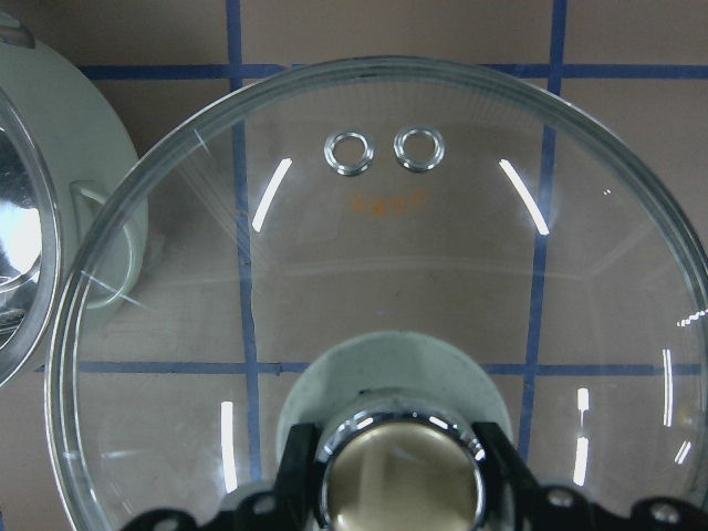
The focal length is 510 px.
Compute the depth of the surface at (370,382) in camera coordinates. (Unit: mm) Roughly is fine. Number only.
147
What's the camera's distance to the surface at (435,315) (mm)? Roughly is fine. Number only.
423
Is the surface at (375,416) less than 200 mm out from the lens? Reply YES or NO.
YES
Seen from the camera, which is farther off, the surface at (246,162) or the surface at (62,173)?
surface at (246,162)
Can you tell how far the surface at (520,71) is from the camera (mm)? Roughly is fine. Number only.
376
Estimate the distance between the camera and the surface at (501,354). (Unit: mm) Roughly is fine. Number only.
430
For the log: distance between the surface at (375,416) and the surface at (246,162) (mm)? Roughly is fine. Number only.
266
What is the direct line distance between the surface at (435,315) and the surface at (370,382) (mm)? Roughly is fine. Number only.
283
